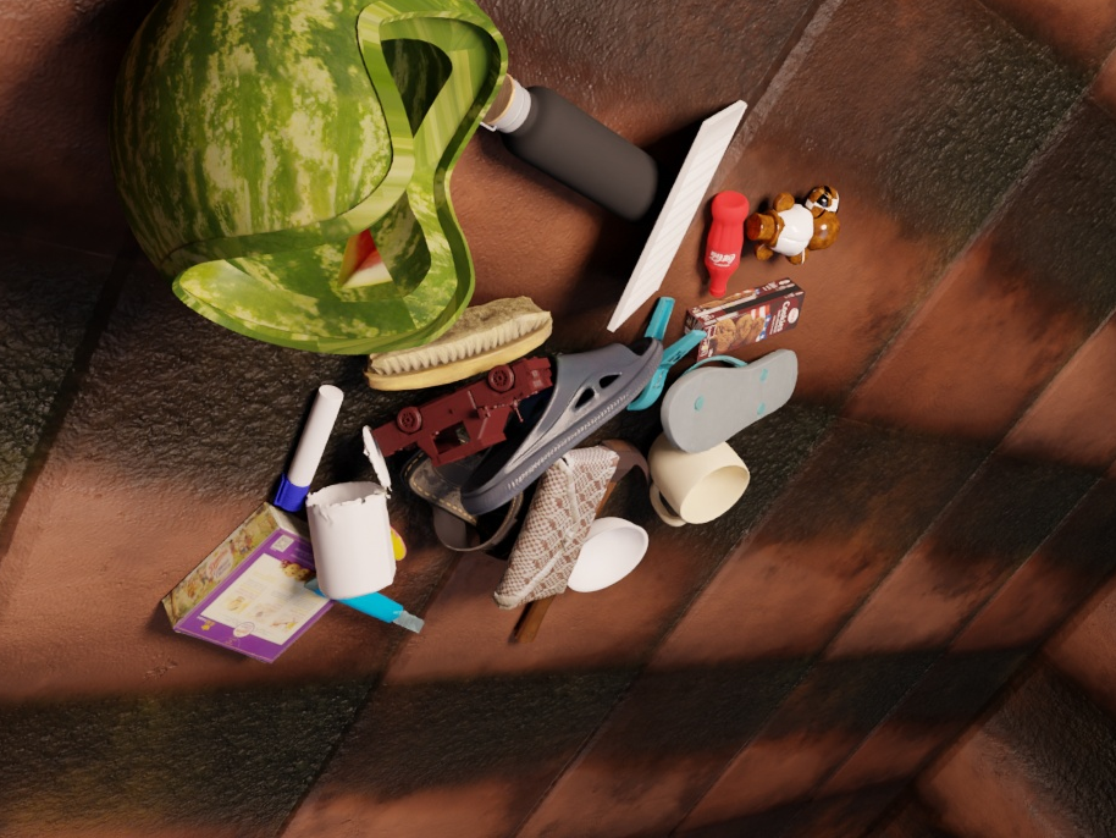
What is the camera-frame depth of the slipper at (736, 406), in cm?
129.6
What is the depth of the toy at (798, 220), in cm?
117.5
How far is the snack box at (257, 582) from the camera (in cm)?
111.8
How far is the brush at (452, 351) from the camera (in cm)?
103.0
